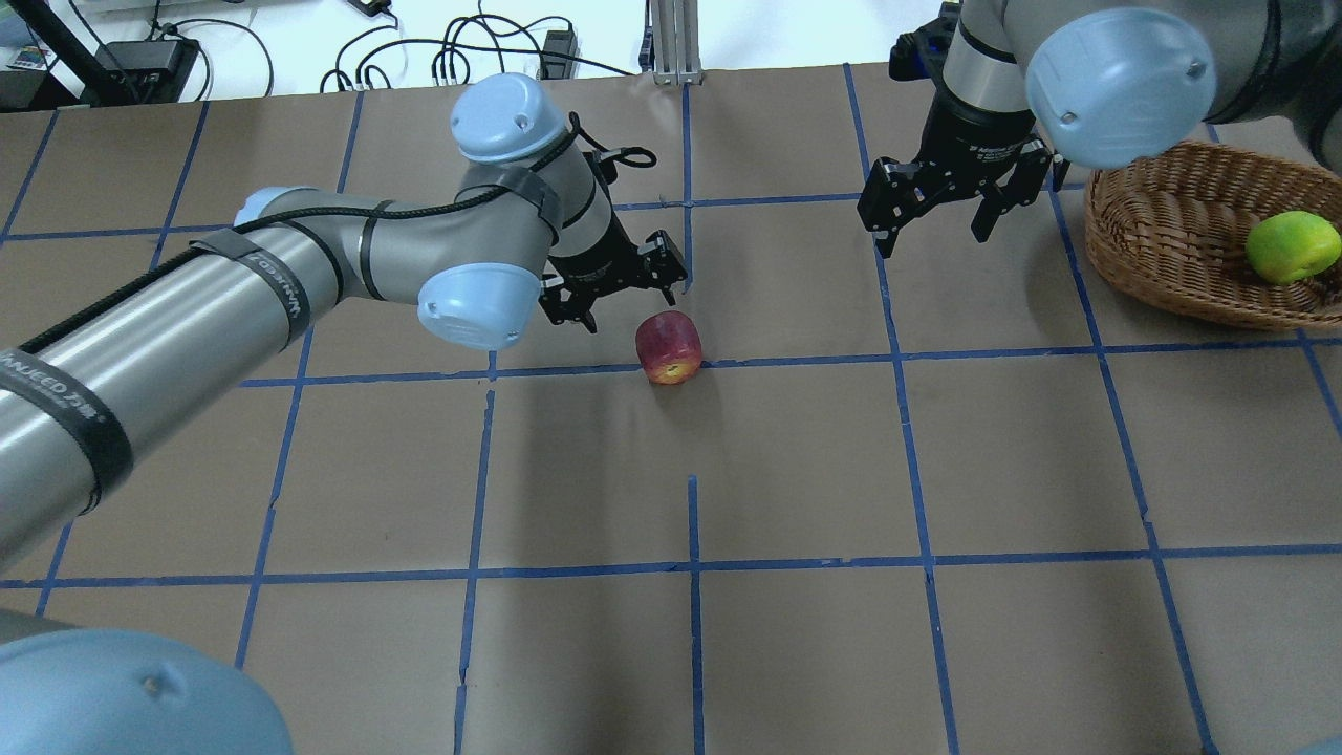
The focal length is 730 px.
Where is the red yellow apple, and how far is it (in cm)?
(668, 343), 82.7 cm
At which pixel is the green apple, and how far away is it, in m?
(1285, 246), 0.818 m
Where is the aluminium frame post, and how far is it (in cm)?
(675, 23), 97.3 cm
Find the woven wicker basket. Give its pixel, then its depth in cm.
(1172, 227), 90.6 cm
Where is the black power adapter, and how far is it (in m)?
(130, 71), 1.230 m
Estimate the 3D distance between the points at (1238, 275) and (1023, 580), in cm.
47.0
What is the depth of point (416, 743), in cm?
72.7
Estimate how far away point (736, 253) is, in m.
0.94
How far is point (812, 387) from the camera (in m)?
0.86
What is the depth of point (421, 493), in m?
0.83
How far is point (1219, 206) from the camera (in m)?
0.92
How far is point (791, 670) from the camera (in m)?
0.74
